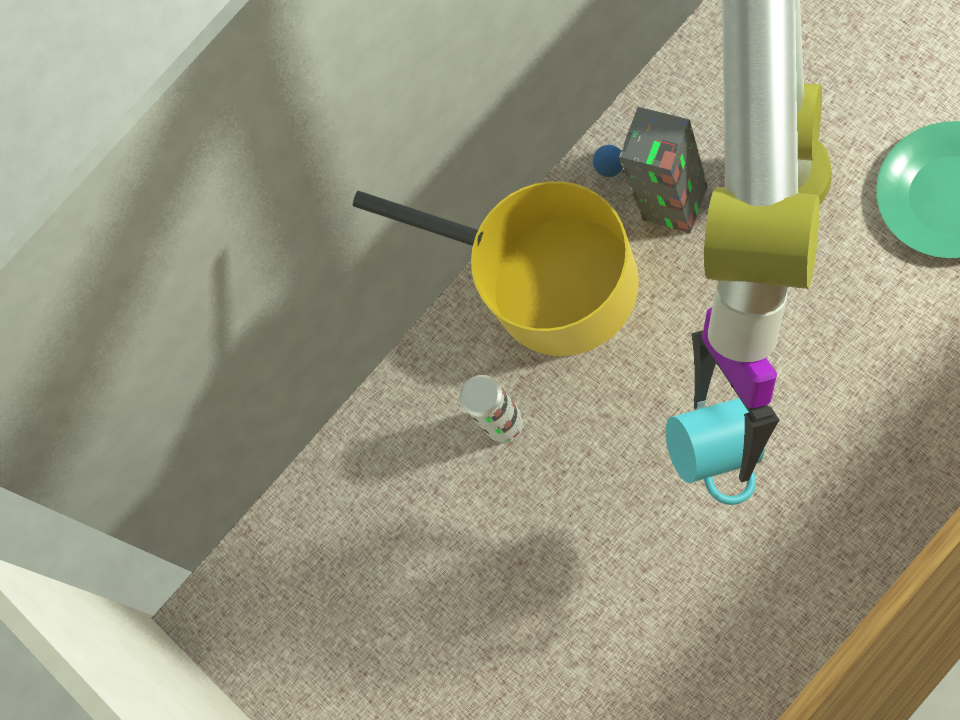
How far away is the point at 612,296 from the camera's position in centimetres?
205.7

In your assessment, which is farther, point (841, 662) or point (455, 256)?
point (455, 256)

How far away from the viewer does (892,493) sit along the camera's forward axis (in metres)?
2.019

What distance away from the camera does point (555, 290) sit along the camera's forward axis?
2.194m

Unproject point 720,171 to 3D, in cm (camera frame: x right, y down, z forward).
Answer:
(31.6, -24.8, 219.3)

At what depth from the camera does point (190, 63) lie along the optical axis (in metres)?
2.024

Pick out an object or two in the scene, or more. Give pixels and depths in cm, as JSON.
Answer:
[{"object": "ball", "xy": [607, 161], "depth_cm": 219.1}, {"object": "box", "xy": [664, 169], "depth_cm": 199.0}]

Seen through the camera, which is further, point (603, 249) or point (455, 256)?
point (455, 256)

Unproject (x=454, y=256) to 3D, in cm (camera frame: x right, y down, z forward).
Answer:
(-4.4, -18.0, 291.1)

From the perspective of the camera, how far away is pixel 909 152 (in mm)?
2124

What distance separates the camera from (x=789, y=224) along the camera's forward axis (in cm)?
156.3

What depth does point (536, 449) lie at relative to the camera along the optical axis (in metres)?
2.140

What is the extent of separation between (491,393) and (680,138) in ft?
1.252

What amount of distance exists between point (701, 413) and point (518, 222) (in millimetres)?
478

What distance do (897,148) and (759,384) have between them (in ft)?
1.920

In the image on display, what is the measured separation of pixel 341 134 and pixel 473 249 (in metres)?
0.374

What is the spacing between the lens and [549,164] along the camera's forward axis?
2965 millimetres

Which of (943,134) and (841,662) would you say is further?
(943,134)
